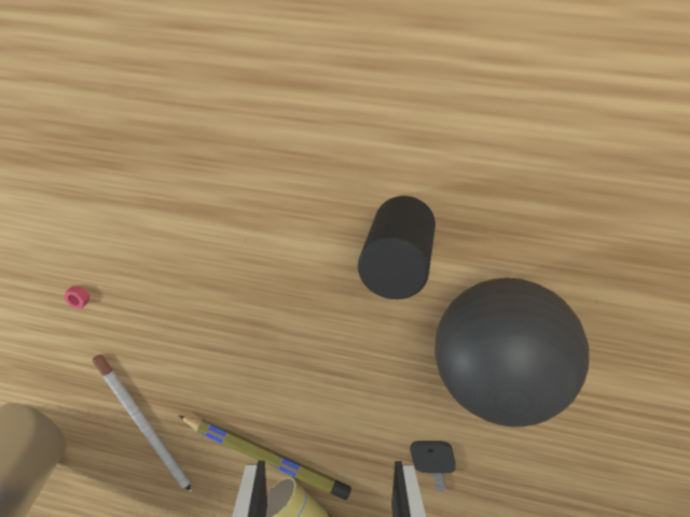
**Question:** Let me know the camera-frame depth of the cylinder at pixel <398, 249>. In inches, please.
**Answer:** 7.7 in

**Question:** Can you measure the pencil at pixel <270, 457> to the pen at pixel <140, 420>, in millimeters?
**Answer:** 101 mm

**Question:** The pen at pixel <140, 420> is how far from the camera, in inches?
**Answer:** 14.2 in

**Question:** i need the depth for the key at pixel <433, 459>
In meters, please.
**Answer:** 0.317 m

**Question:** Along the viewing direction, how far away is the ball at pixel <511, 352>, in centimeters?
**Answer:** 19.4 cm

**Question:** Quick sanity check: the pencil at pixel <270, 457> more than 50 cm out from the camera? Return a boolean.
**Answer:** False

